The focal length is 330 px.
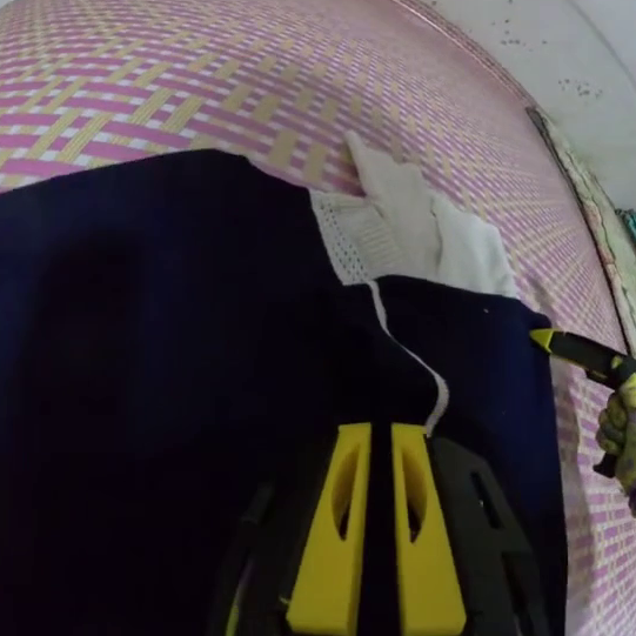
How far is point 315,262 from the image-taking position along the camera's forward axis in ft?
0.674

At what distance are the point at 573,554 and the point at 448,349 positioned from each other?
11.09 inches

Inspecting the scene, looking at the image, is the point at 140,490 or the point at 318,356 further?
the point at 318,356

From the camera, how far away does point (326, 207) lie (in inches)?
9.18

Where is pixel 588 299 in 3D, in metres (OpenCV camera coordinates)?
(0.535, -0.079, 0.543)

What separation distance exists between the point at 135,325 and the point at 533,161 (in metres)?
0.991

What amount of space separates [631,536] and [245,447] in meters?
0.660

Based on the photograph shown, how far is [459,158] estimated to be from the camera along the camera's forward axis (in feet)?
1.455

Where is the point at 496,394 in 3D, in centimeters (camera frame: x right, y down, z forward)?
(13.3, 5.2, 22.0)

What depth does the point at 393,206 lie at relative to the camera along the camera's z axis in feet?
0.881

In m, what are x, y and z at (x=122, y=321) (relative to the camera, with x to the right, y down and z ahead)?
(-0.087, -0.004, 0.141)

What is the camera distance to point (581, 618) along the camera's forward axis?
0.181m

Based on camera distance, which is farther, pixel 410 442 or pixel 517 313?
pixel 517 313

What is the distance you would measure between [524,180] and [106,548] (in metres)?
0.820

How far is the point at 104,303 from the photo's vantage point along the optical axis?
0.140m

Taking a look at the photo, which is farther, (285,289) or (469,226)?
(469,226)

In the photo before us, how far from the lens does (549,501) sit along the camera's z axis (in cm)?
20.3

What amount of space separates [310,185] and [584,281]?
650mm

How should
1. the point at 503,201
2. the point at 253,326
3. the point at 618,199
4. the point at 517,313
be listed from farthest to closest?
1. the point at 618,199
2. the point at 503,201
3. the point at 517,313
4. the point at 253,326

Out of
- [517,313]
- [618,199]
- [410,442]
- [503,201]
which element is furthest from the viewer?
[618,199]

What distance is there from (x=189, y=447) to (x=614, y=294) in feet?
3.480

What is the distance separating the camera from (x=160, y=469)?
0.400 feet

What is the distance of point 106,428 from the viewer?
11.9 cm
